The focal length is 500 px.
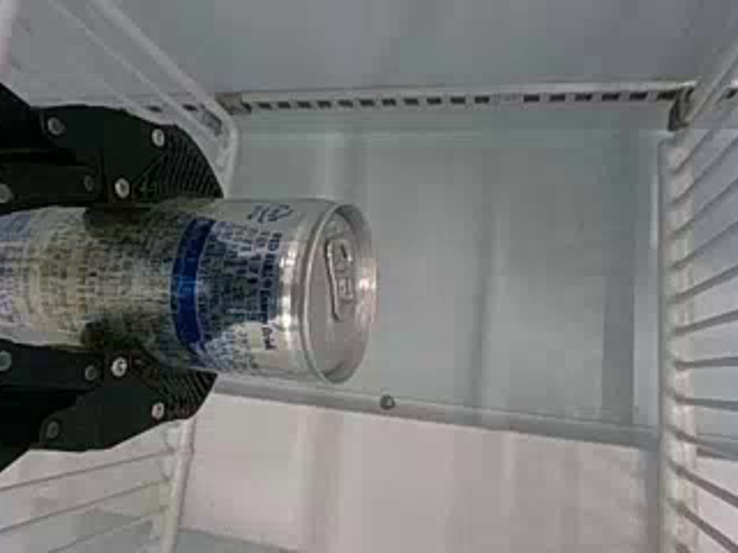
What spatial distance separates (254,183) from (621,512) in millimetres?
302

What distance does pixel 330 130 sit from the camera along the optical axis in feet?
1.135

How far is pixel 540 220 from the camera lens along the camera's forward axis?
0.310m

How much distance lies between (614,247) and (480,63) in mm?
135

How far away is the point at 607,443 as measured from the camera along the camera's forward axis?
0.266 m

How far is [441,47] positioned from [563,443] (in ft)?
0.718

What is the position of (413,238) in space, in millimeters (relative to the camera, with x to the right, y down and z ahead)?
(30, -25, 329)

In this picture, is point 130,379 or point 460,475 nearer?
point 130,379

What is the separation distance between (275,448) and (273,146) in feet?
0.675

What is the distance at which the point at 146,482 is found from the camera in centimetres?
31.4

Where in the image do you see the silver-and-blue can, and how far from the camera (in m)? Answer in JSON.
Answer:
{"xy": [241, 289], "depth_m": 0.130}

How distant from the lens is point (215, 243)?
13.7 centimetres

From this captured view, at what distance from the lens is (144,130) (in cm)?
14.4

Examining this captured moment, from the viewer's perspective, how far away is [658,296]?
0.261 metres

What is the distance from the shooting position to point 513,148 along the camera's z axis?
0.318m

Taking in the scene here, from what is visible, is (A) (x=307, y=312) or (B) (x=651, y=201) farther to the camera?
(B) (x=651, y=201)

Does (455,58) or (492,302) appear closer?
(455,58)

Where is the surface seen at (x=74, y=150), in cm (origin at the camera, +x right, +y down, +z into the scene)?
(-7.2, -3.1, 12.3)
